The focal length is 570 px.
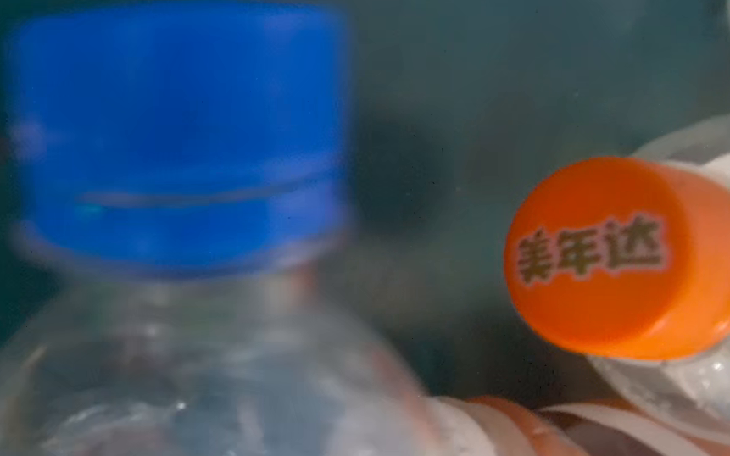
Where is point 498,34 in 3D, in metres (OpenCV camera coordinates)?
(0.022, -0.033, 0.117)

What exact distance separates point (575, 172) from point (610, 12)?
46 mm

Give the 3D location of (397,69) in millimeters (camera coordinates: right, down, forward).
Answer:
(4, -25, 104)

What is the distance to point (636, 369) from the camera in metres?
0.12

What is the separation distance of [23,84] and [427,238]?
82 millimetres

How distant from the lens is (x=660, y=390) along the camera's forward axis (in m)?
0.13

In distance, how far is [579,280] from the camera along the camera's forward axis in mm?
100

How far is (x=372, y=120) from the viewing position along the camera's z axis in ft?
0.34

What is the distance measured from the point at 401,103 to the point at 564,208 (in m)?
0.03

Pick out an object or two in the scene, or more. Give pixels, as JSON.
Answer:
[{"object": "blue-capped clear bottle", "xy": [190, 438]}]

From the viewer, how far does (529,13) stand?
12.0cm

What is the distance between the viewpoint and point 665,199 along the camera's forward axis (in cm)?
9.5

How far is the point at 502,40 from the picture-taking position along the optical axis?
0.12 metres

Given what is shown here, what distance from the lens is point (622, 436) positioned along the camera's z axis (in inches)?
5.45
